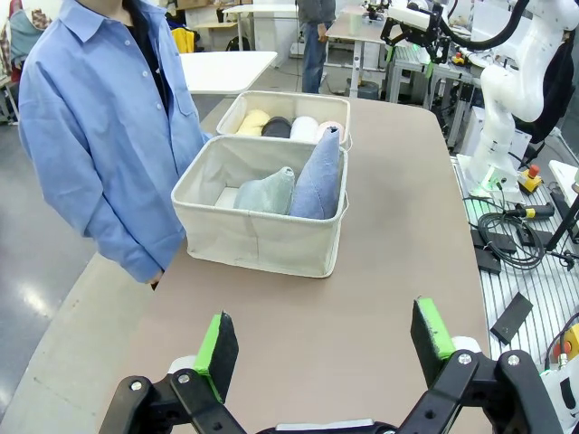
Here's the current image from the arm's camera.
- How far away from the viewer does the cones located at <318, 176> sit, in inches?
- 21.9 in
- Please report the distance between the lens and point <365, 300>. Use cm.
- 53.9 cm
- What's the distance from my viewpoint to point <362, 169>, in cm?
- 80.5 cm
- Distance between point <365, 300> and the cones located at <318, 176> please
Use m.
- 0.227 m
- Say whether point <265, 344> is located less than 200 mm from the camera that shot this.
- no
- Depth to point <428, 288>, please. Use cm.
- 55.2 cm
